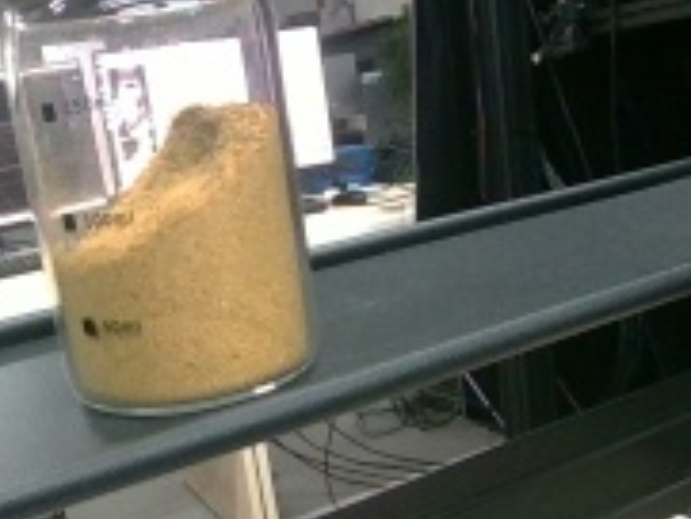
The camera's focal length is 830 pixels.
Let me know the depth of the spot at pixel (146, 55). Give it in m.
0.171 m
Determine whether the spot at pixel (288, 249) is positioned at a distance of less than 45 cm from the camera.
Yes
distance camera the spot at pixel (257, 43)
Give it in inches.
7.2 in
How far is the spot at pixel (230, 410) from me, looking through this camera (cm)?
16.6 cm
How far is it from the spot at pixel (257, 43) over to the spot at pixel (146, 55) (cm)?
2.6 cm
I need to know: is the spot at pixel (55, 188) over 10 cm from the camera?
Yes
